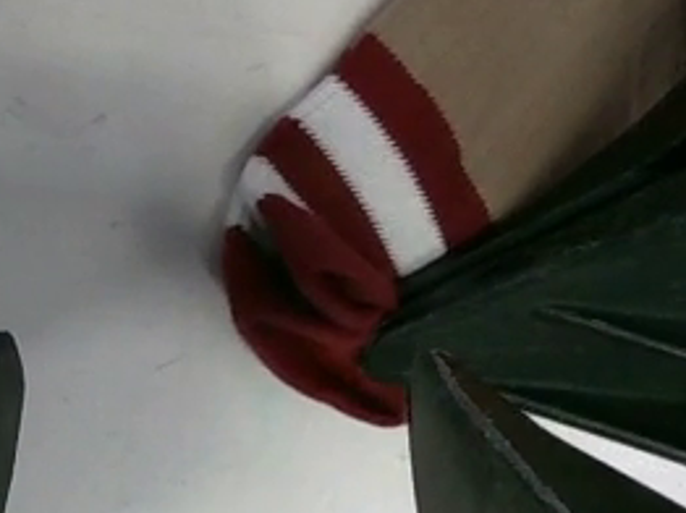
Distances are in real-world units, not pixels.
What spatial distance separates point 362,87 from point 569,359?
0.233ft

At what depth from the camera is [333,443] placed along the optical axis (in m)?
0.24

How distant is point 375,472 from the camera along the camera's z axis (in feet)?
0.84

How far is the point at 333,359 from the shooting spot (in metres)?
0.21

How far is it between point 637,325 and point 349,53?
0.08 m

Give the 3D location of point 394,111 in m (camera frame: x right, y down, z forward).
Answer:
(0.009, -0.028, 0.196)

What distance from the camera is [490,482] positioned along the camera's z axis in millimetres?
101

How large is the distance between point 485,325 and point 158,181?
7.3cm

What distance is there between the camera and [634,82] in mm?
240

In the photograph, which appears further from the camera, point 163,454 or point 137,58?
point 163,454

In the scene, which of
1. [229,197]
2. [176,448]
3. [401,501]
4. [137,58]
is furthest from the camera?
[401,501]

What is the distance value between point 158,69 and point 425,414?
71mm

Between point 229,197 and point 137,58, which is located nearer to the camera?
point 137,58

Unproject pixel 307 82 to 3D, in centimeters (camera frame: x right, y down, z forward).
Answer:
(-0.7, -3.2, 18.7)

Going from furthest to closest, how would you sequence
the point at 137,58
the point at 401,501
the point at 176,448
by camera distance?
the point at 401,501 → the point at 176,448 → the point at 137,58

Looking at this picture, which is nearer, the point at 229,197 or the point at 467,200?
the point at 229,197

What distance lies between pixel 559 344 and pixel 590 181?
33 millimetres

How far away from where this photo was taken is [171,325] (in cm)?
19.3

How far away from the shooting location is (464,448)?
0.12 meters

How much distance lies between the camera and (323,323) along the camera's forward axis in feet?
0.67

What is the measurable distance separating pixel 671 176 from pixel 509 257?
34 mm

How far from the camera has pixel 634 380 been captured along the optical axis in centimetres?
21.9

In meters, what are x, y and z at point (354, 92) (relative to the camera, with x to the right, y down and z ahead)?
(0.002, -0.030, 0.191)
